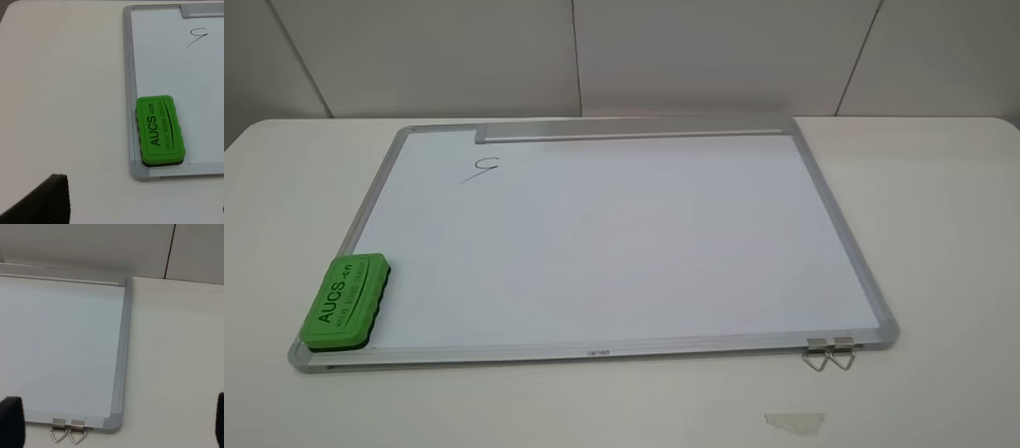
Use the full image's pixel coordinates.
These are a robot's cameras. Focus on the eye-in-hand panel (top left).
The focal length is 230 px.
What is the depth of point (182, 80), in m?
0.432
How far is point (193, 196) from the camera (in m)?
0.309
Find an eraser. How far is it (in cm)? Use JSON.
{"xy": [159, 130], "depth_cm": 34.2}
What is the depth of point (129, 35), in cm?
50.7
